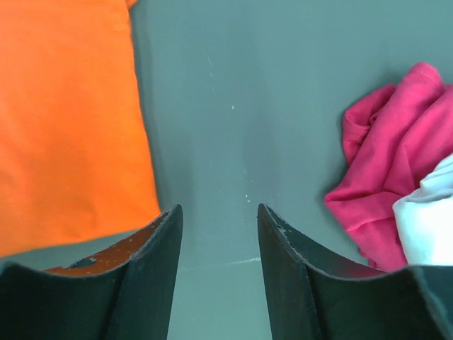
Operator: What distance along the pointing axis separates the jaws from the orange t-shirt at (64, 120)? Answer in inches.
Robot: Roughly 3.7 inches.
Operator: What forward advance puts the fingertips level with the white t-shirt at (428, 220)? Answer in inches.
Robot: Roughly 0.7 inches.
Operator: From the tips of the fingers, how far forward along the approach axis is the crumpled magenta-pink t-shirt at (382, 171)? Answer in inches.
Robot: Roughly 3.1 inches.
